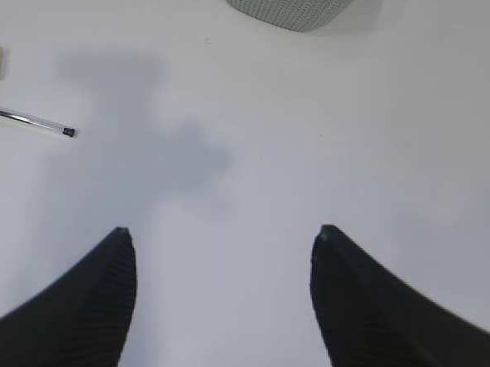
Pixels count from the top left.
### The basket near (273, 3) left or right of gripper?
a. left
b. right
b

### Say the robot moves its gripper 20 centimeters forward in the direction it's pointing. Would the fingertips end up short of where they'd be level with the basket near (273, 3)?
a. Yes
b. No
a

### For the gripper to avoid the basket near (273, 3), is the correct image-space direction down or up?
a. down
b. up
a

